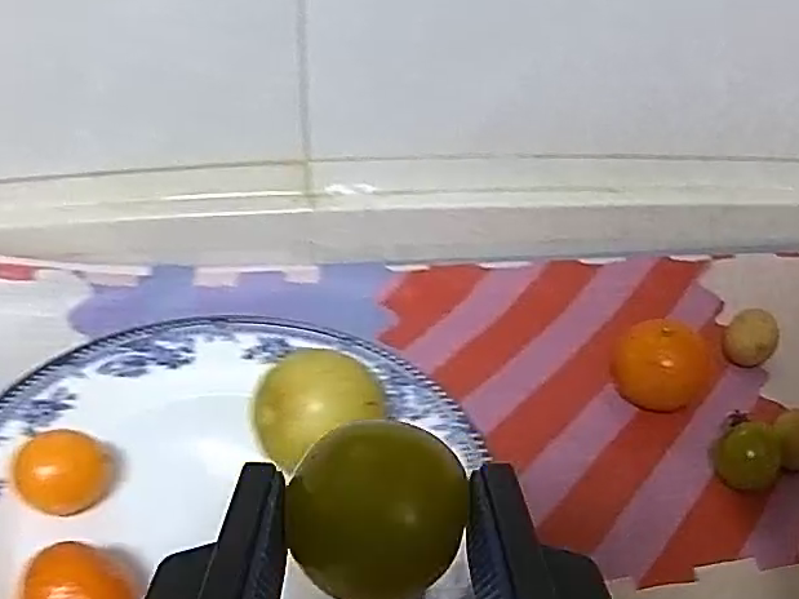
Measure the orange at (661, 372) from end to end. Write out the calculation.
Actual size ≈ 3.9 cm
Endpoints: (661, 319), (661, 411)
Apparent size = 411 - 319 = 92 px
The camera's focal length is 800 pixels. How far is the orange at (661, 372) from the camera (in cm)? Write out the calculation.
Depth = focal length × actual size / apparent size = 800 × 3.9 / 92 = 33.9 cm
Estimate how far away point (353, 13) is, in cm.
34.7
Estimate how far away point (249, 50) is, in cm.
35.5
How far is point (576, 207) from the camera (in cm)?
39.6
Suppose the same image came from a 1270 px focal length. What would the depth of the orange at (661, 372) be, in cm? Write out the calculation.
Depth = focal length × actual size / apparent size = 1270 × 3.9 / 92 = 53.8 cm
